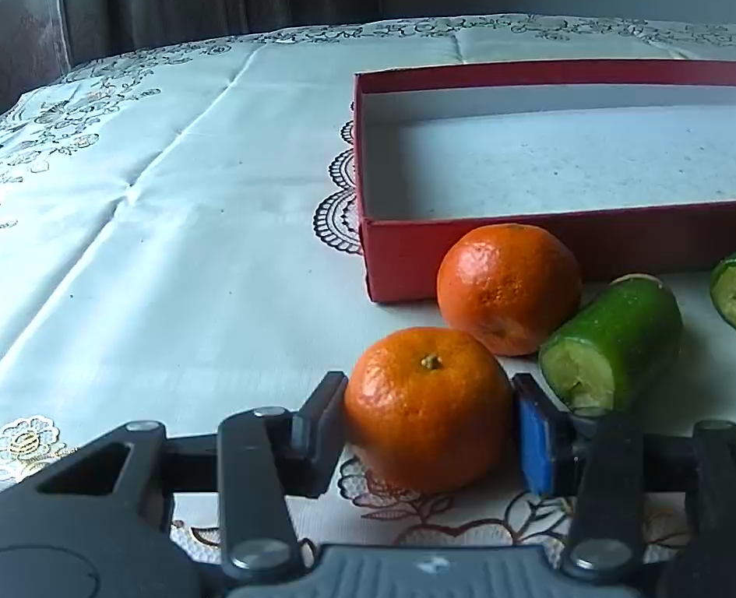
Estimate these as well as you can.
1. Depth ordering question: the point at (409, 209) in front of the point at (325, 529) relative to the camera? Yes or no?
no
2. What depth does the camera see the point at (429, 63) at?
45.9 cm
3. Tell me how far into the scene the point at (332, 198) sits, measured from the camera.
28.5 cm
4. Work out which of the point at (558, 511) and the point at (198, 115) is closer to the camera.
the point at (558, 511)
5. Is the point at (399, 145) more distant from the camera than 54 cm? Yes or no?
no
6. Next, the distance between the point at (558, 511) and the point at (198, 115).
38.3 cm
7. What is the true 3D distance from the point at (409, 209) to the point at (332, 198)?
4.3 cm
